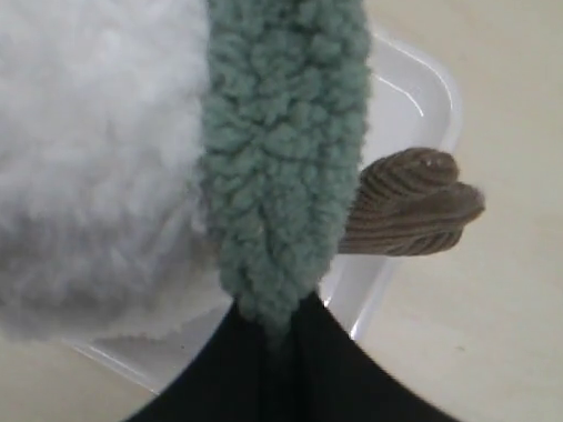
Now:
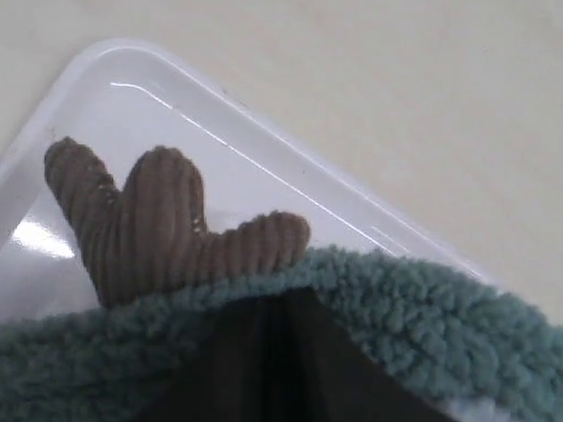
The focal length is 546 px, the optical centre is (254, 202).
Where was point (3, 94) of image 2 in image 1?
out of view
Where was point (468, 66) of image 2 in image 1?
out of view
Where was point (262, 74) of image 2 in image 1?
out of view
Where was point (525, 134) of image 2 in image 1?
out of view
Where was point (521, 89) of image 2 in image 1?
out of view
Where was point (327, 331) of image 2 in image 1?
on the gripper
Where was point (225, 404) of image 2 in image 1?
on the gripper
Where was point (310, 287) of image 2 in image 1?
moved
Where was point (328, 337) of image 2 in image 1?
on the gripper
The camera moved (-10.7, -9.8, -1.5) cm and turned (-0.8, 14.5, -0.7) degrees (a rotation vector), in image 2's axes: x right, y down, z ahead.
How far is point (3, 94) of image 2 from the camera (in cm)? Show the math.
Match in image 1: out of view, so can't triangulate
Depth ≈ 23.1 cm
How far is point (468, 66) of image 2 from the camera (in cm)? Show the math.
Match in image 1: out of view, so can't triangulate
Depth ≈ 31.7 cm
